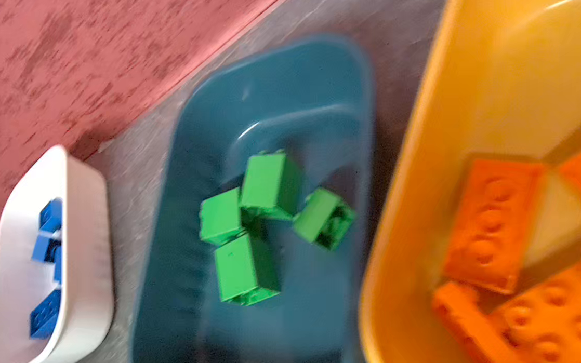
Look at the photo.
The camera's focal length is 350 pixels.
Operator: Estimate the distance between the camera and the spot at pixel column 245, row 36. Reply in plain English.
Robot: The spot at pixel column 245, row 36 sits about 0.383 m away.
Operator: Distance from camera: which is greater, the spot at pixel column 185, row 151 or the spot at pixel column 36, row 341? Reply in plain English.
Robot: The spot at pixel column 36, row 341.
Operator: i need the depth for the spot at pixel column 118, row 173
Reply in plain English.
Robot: Looks like 0.428 m.
